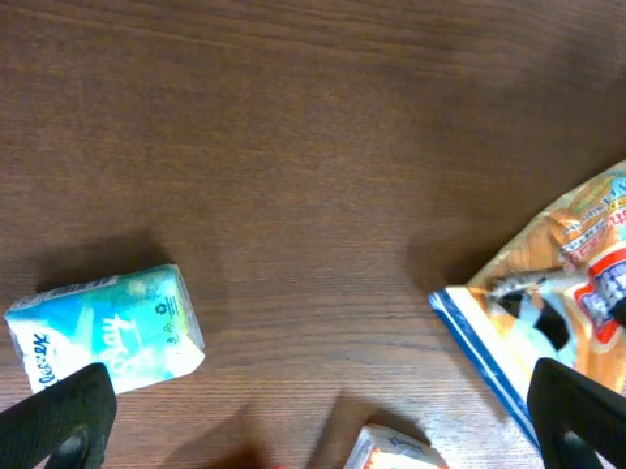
pixel 176,130 range from camera: 21.5 centimeters
viewer distance to pixel 467,56: 23.5 centimeters
measured depth of pixel 334,229: 23.4 centimeters
